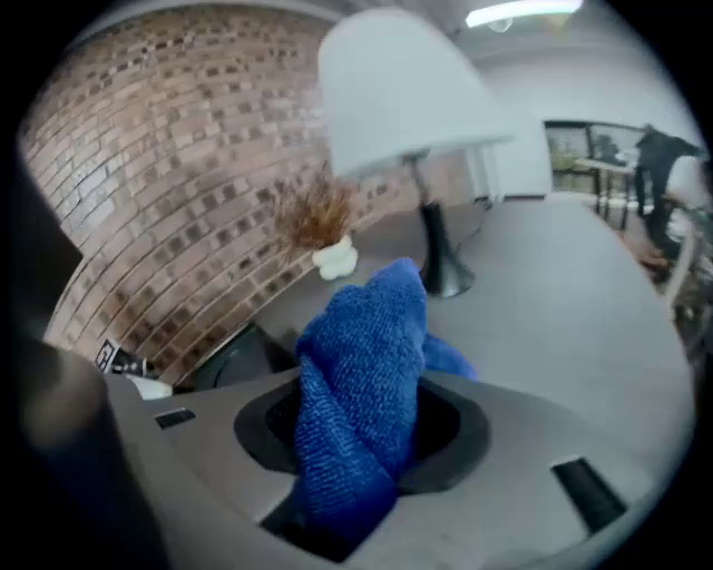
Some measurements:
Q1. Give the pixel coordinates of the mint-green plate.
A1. I can't spot any mint-green plate.

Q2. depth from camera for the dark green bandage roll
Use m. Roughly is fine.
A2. I can't find the dark green bandage roll in this picture.

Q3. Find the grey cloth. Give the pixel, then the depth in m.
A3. No grey cloth in view, so I can't say.

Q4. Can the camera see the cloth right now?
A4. yes

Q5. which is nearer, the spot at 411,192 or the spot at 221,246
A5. Going with the spot at 221,246.

